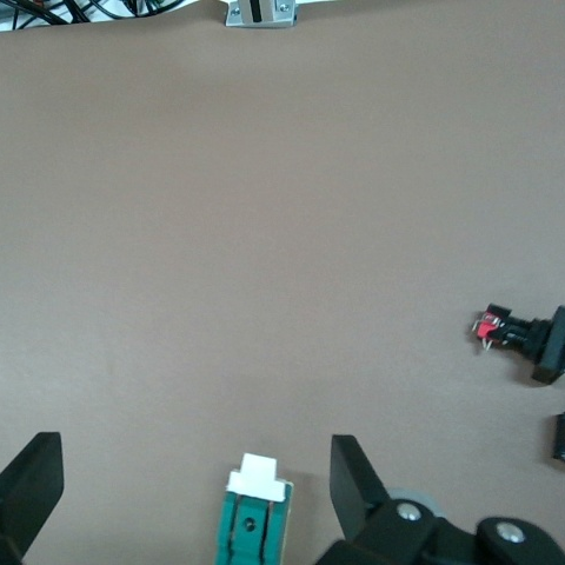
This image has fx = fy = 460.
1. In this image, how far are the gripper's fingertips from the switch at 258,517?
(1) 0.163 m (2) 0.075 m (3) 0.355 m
(1) 0.163 m
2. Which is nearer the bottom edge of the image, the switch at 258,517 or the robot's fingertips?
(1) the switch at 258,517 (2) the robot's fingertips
(1) the switch at 258,517
